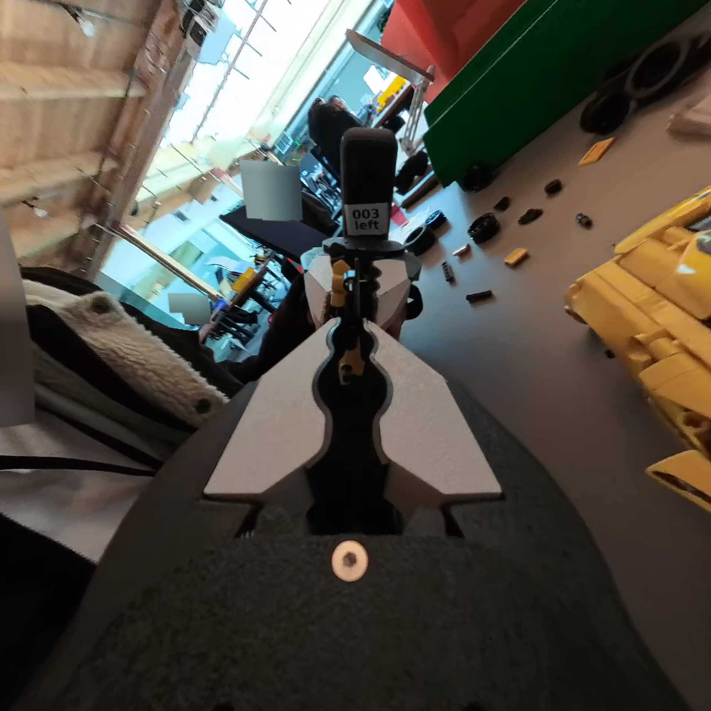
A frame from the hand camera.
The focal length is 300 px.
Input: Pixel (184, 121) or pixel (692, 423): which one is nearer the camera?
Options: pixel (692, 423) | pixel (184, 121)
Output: pixel (692, 423)
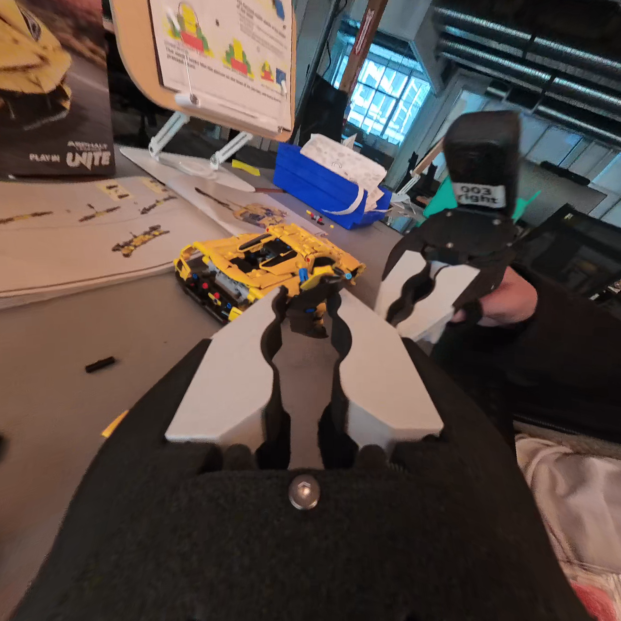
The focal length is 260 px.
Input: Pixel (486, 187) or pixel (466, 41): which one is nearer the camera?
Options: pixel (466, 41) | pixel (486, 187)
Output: pixel (486, 187)
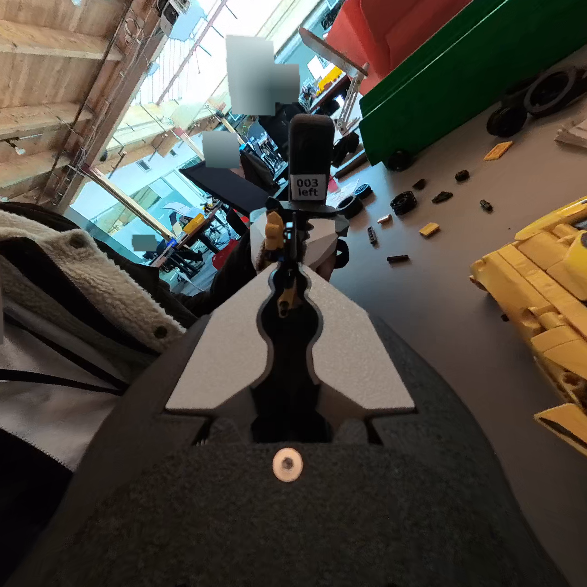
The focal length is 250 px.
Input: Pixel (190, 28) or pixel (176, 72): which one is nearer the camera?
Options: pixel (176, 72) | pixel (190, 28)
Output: pixel (190, 28)
